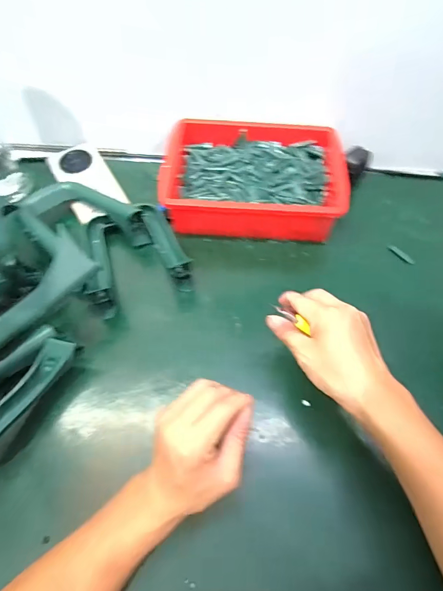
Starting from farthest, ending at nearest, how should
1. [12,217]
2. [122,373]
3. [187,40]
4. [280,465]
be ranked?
[187,40] > [12,217] > [122,373] > [280,465]

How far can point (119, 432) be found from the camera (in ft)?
1.266

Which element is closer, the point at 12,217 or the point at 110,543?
the point at 110,543

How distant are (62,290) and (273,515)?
1.004 ft

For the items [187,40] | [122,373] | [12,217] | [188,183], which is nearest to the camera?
[122,373]

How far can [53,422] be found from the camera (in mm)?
391

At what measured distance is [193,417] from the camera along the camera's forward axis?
0.303m

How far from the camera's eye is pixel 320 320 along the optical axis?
0.315 metres

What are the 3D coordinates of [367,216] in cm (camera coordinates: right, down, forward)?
(23.1, -12.4, 54.6)

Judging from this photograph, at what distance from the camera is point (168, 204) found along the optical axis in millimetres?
479

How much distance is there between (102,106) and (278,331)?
53.0cm

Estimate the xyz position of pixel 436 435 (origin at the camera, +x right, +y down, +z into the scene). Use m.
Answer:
(0.174, 0.112, 0.285)

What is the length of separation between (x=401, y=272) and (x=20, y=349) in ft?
1.564

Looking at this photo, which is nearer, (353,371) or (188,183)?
(353,371)

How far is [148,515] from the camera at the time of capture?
0.303 metres

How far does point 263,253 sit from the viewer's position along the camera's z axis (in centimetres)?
50.5

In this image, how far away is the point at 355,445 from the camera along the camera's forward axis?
369 millimetres

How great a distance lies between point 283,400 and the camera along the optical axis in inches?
16.14

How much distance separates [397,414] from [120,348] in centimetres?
31.7

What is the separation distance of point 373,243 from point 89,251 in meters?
0.405

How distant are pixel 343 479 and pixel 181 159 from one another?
47.0 cm

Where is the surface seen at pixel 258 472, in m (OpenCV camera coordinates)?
(0.038, 0.177, 0.365)
